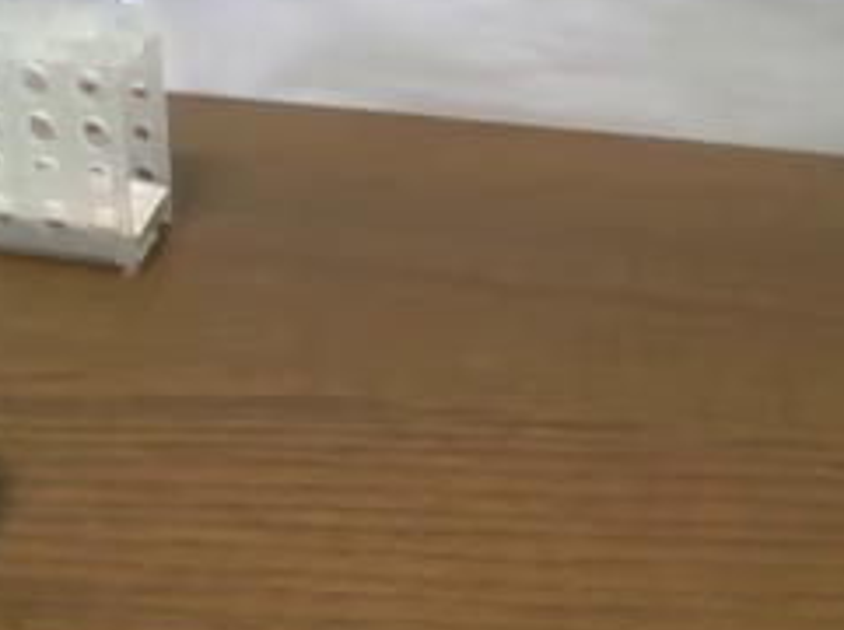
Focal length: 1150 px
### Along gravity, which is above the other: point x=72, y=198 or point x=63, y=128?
Point x=63, y=128

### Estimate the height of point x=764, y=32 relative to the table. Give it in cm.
Approx. 6.4 centimeters

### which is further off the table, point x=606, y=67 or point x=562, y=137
Point x=606, y=67

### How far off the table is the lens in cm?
Approx. 24.9 centimeters

